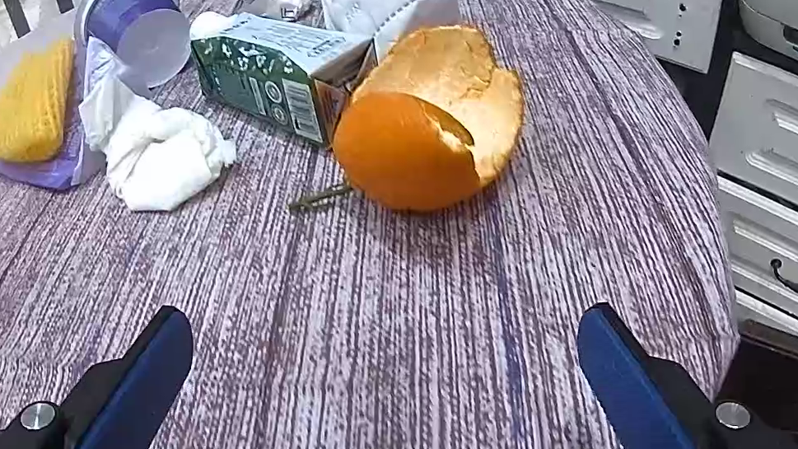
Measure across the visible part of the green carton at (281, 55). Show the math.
Real size ≈ 5.3 cm
Endpoints: (258, 116), (295, 23)
Size in pixels = √((295 − 258)² + (116 − 23)²) = 100 px
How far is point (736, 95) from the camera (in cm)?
50.9
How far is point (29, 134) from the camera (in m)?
0.246
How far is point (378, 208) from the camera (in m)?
0.219
